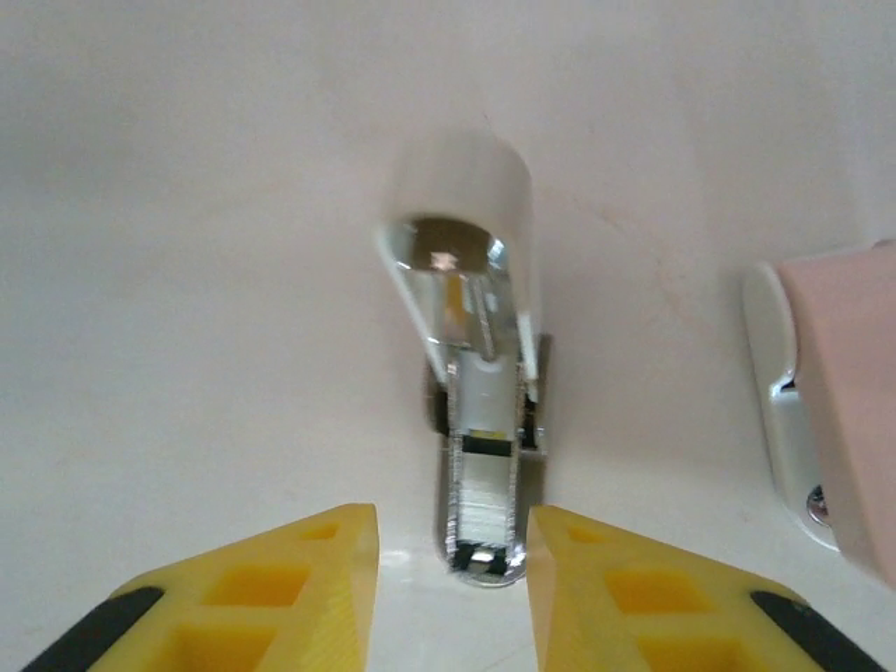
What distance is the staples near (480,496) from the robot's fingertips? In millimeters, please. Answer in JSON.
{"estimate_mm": 35}
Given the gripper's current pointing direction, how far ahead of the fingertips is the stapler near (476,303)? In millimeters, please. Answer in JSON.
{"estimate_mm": 24}
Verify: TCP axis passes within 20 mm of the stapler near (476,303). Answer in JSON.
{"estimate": false}
